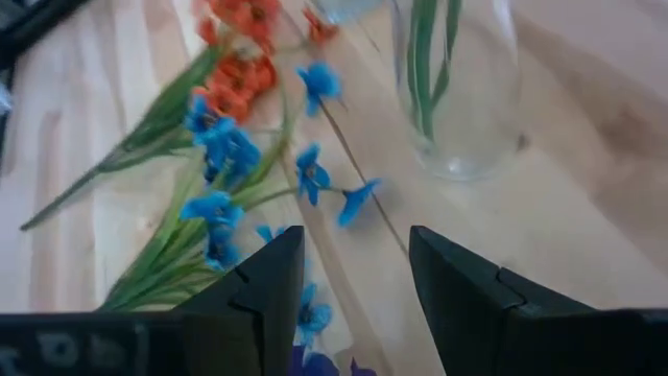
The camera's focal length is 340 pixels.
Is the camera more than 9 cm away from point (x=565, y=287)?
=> yep
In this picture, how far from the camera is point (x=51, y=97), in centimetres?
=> 41.4 cm
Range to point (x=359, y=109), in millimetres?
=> 226 mm
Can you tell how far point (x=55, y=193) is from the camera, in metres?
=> 0.330 m
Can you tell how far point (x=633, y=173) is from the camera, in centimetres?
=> 15.3 cm
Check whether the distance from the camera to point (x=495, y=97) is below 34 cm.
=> yep
